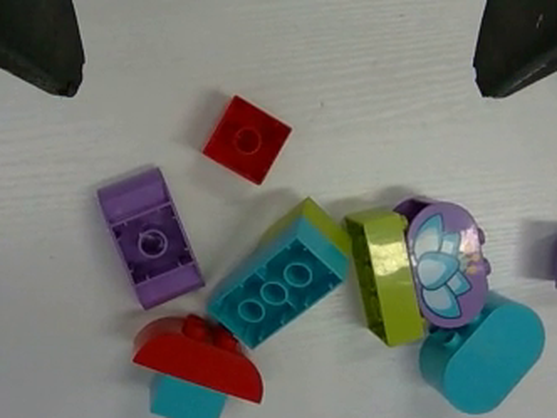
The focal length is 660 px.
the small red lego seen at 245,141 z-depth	311 millimetres.
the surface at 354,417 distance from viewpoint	357 millimetres.
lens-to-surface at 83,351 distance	326 millimetres.
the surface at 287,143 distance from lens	334 millimetres.
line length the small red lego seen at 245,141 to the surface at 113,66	73 millimetres.
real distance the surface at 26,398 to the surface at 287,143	178 millimetres.
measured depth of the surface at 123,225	310 millimetres.
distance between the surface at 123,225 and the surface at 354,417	160 millimetres.
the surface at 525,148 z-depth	359 millimetres.
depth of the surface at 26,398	323 millimetres.
